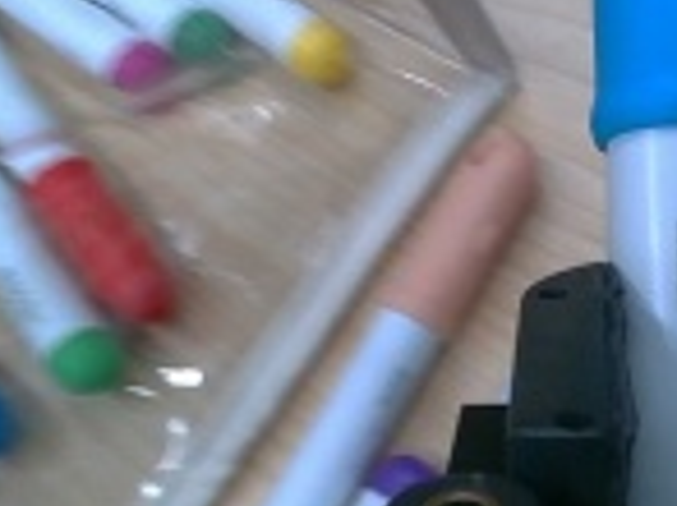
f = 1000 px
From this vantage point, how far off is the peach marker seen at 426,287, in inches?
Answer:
8.3
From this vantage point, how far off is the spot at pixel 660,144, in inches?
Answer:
4.1
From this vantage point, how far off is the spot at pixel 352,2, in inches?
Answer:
10.4
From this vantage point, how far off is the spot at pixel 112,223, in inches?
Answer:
9.6
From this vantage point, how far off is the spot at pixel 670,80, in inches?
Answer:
4.1
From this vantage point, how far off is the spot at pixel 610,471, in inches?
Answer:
2.9
